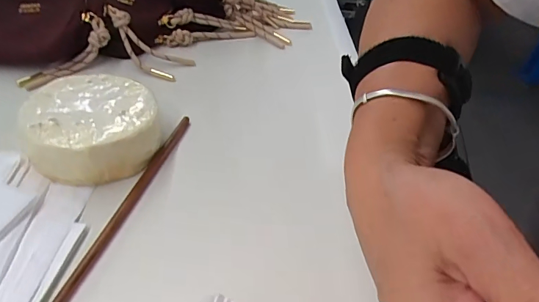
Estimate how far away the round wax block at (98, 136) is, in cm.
31.6
